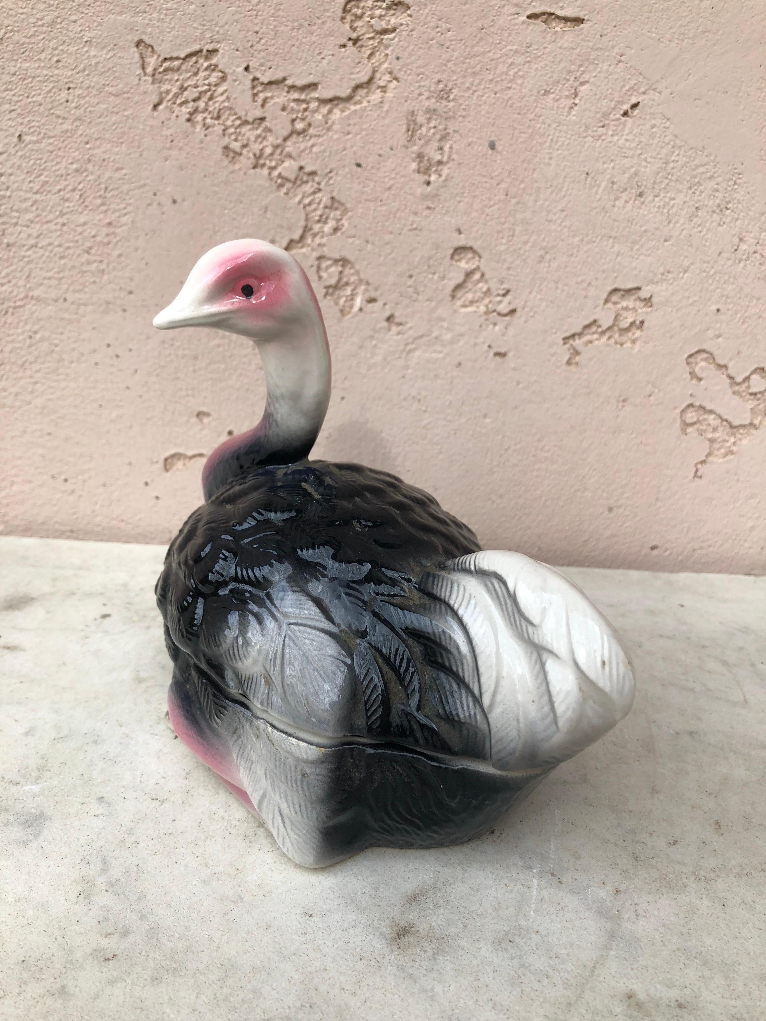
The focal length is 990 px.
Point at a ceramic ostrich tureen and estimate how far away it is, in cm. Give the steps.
Location: (359, 618)
Edge pixels: (180, 296), (476, 832)
Apparent size = sqrt((476 - 180)**2 + (832 - 296)**2) = 612 px
Real size ~ 22.5 cm
Depth = focal length * real size / apparent size = 990 * 22.5 / 612 = 36.4 cm
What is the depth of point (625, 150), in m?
0.520
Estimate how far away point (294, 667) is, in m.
0.350
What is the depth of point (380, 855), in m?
0.390
